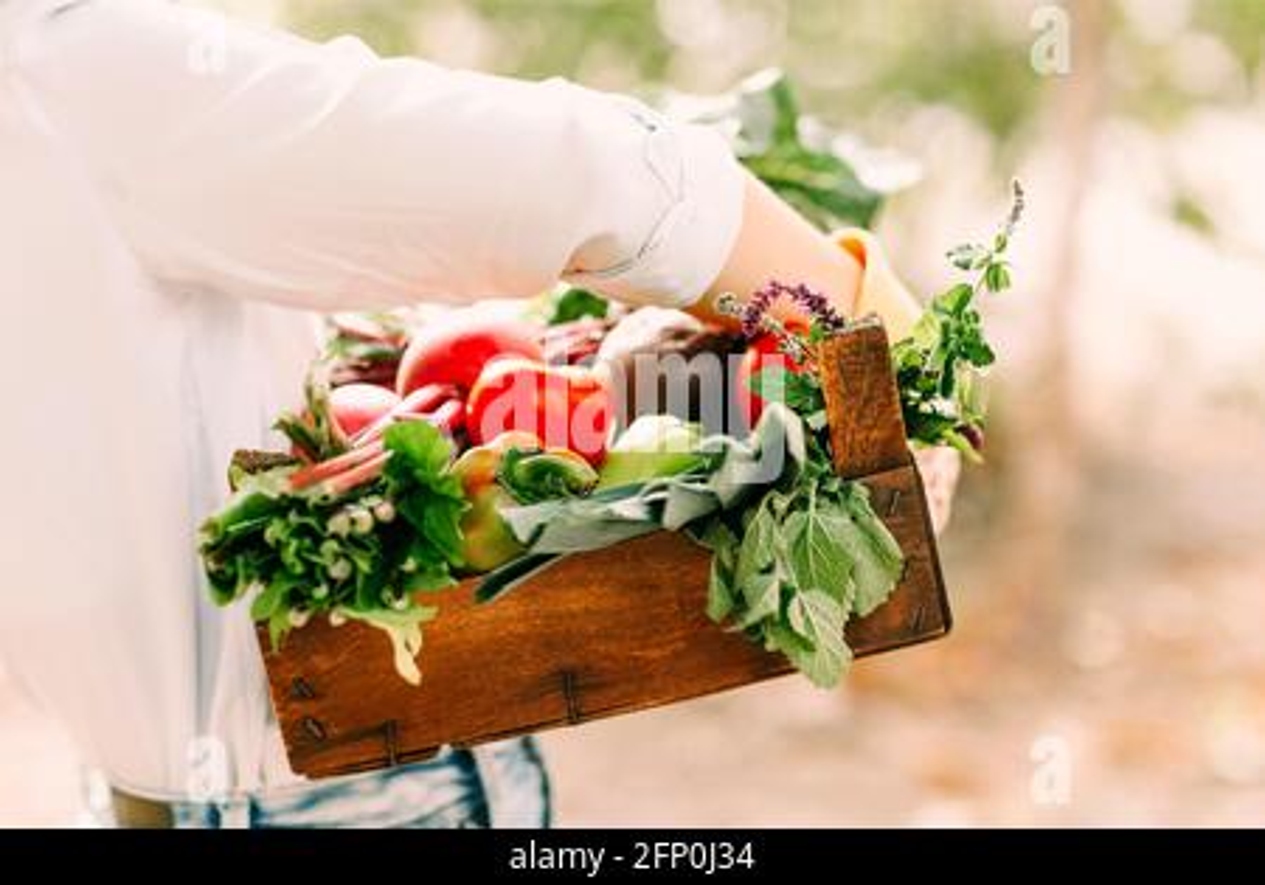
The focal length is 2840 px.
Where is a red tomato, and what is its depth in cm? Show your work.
Pixel: (541, 405)
Edges: (470, 391), (608, 420)
Apparent size = √((608 - 470)² + (420 - 391)²) = 141 px
Actual size ≈ 7.7 cm
Distance = focal length · actual size / apparent size = 2840 · 7.7 / 141 = 155.1 cm
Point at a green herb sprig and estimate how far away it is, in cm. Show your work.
Pixel: (954, 349)
Edges: (926, 445), (1016, 184)
Apparent size = √((1016 - 926)² + (445 - 184)²) = 276 px
Actual size ≈ 14.7 cm
Distance = focal length · actual size / apparent size = 2840 · 14.7 / 276 = 151.3 cm
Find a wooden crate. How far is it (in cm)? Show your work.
Pixel: (597, 622)
Edges: (288, 745), (917, 493)
Apparent size = √((917 - 288)² + (745 - 493)²) = 678 px
Actual size ≈ 36.3 cm
Distance = focal length · actual size / apparent size = 2840 · 36.3 / 678 = 152.1 cm
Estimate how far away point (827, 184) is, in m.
1.834
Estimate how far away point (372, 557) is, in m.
1.433
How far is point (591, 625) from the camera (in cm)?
151.9
